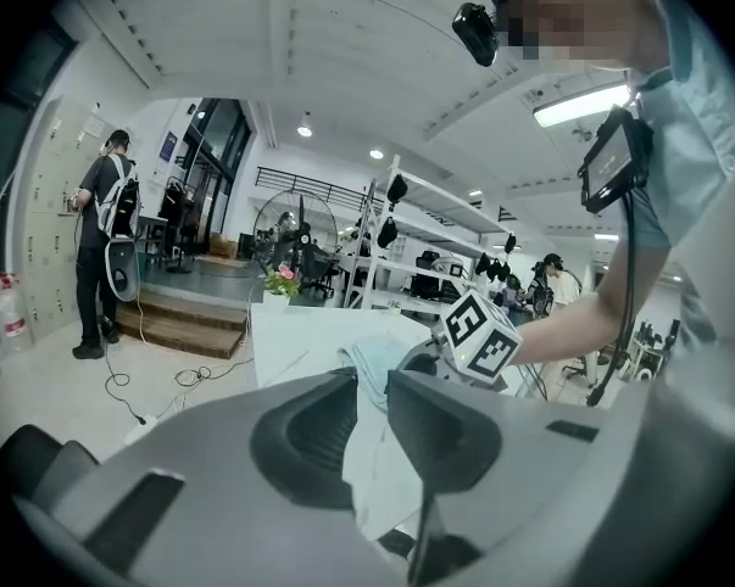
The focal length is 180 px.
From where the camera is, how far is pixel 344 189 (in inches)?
258.99

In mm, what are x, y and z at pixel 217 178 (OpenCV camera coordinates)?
(-4200, -3142, 3740)

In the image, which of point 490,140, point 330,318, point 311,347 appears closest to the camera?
point 311,347

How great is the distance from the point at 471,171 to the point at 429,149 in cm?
82.4

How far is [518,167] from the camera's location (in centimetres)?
193.2

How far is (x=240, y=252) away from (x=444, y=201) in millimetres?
6022

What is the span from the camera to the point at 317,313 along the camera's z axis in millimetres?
696

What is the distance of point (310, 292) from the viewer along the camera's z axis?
118.96 inches

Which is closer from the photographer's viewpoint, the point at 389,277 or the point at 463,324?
the point at 463,324

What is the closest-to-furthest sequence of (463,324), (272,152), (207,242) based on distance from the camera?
(463,324)
(207,242)
(272,152)

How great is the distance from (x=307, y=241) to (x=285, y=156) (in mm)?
6938

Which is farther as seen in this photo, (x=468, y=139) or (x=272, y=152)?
(x=272, y=152)

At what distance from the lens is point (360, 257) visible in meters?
2.04

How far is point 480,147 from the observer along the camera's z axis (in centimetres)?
187.7

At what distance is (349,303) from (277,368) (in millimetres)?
1898

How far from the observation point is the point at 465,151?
2072 millimetres

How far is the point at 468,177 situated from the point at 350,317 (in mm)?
3014

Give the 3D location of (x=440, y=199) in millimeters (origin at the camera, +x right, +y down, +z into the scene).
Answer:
(805, -1037, 1795)

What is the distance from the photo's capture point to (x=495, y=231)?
7.499 ft

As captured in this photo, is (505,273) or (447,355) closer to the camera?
(447,355)

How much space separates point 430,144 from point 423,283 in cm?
219.5

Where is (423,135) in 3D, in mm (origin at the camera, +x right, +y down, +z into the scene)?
(757, -2139, 1947)

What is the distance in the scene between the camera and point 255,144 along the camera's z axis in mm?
4562
